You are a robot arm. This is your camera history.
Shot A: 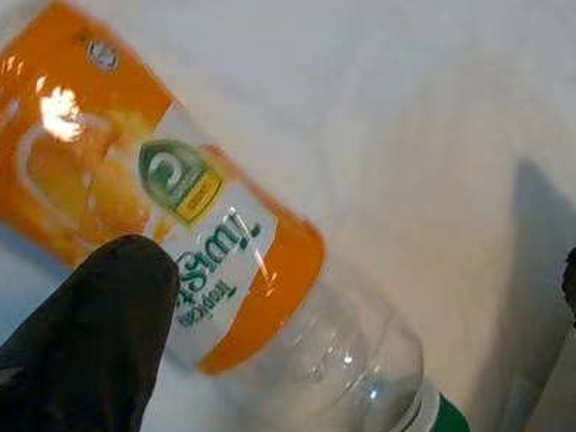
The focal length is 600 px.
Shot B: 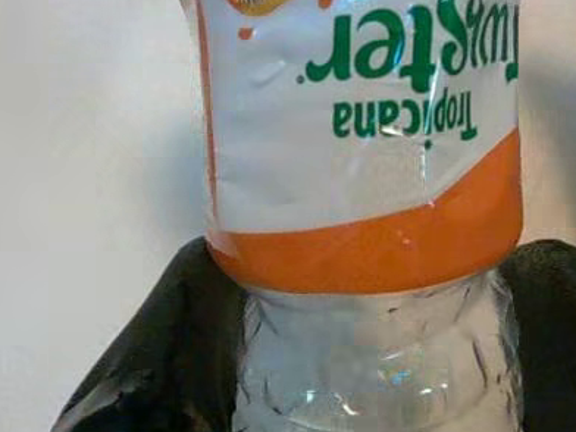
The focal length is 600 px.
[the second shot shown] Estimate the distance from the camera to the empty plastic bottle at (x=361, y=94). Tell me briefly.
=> Looks like 6.5 cm.
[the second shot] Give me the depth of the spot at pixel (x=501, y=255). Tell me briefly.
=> About 7.2 cm from the camera.
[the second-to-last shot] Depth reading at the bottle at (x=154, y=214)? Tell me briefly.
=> Its depth is about 15.1 cm.
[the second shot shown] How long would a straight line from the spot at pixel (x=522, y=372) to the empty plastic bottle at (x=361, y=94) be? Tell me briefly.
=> About 4.3 cm, straight-line.
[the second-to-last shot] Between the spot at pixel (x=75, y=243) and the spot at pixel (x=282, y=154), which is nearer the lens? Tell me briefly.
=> The spot at pixel (x=75, y=243), I think.
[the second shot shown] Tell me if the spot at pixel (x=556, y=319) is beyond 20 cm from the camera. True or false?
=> False
